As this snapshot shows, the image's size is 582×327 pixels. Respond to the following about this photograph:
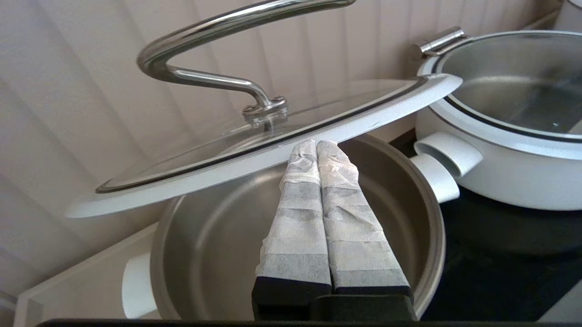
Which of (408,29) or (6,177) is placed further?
(408,29)

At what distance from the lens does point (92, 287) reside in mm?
445

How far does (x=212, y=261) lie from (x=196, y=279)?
3.5 centimetres

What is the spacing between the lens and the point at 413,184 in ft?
1.13

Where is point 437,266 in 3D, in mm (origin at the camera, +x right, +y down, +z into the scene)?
(127, 87, 255)

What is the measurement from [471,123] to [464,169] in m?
0.06

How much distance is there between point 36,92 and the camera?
0.32 m

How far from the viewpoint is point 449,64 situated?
18.44 inches

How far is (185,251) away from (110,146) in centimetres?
17.4

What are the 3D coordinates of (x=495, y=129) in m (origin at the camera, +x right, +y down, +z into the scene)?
(0.234, -0.043, 0.333)

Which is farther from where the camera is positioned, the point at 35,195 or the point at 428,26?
the point at 428,26

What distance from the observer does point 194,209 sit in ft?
1.32

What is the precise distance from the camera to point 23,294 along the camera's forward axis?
0.43 m

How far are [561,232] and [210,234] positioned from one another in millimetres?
468

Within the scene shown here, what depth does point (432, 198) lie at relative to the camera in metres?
0.31

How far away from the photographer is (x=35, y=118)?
13.02 inches

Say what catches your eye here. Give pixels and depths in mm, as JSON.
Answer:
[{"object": "pot", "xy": [218, 245], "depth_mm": 417}]

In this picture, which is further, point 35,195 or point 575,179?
point 35,195
